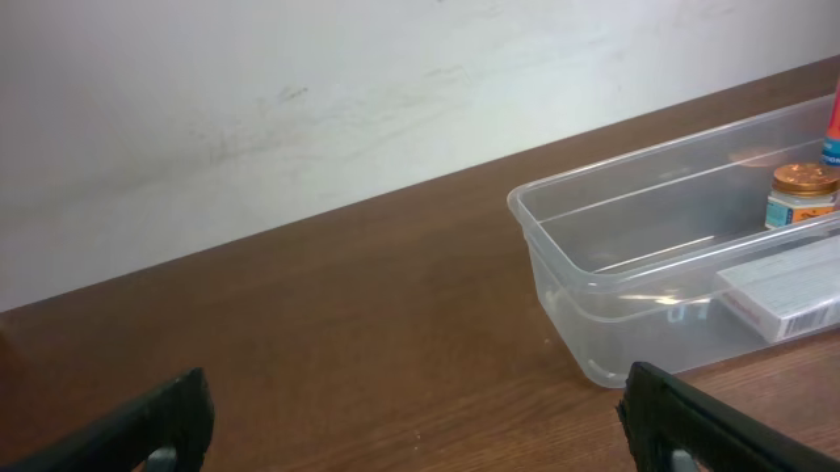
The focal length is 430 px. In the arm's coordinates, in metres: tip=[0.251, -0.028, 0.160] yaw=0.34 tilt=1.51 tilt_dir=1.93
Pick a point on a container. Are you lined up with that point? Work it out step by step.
Container: at (639, 222)
Where the gripper would land, going straight down: below the picture
Error right in the picture ~ 0.154 m
Error up in the picture ~ 0.243 m
Picture right, in the arm's axes = (cos(yaw), sin(yaw)) = (cos(0.34), sin(0.34)) = (0.943, 0.333)
Picture up, in the arm's axes = (-sin(yaw), cos(yaw)) = (-0.333, 0.943)
Move = error right * picture right + error up * picture up = 0.154 * (0.943, 0.333) + 0.243 * (-0.333, 0.943) = (0.064, 0.280) m
Goal = tip + move = (0.251, -0.028) + (0.064, 0.280) = (0.315, 0.252) m
Length of the move = sqrt(0.064**2 + 0.280**2) = 0.287 m
Lined up (within 0.02 m)? 0.287 >= 0.02, so no
